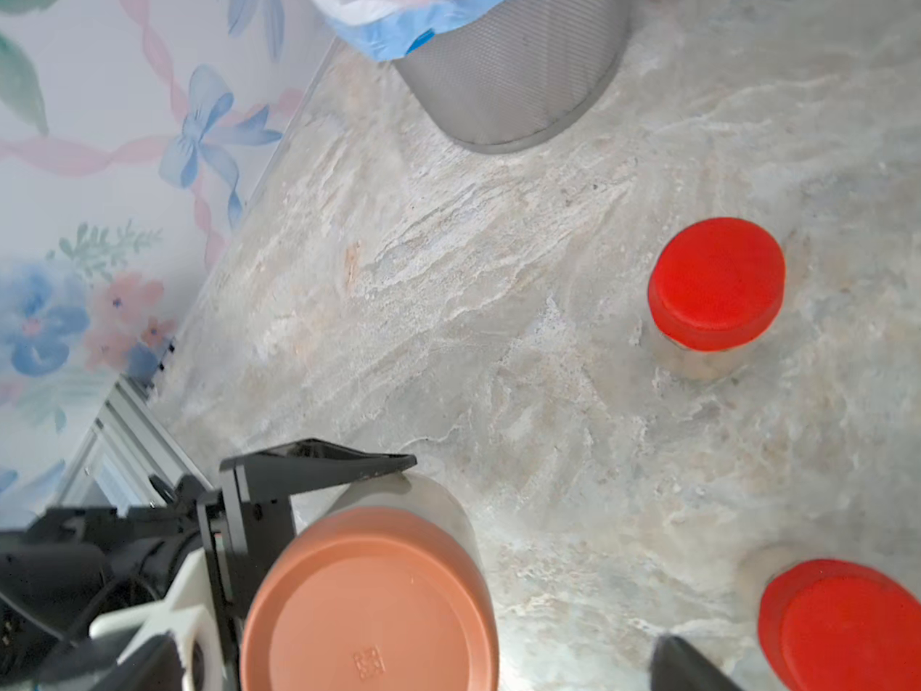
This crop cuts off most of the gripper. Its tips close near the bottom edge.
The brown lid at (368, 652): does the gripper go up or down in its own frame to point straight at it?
down
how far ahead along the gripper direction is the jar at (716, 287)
21 centimeters
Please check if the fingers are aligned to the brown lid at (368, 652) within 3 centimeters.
no
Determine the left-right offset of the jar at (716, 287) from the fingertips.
17 centimeters to the right
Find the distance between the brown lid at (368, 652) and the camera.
15 centimeters
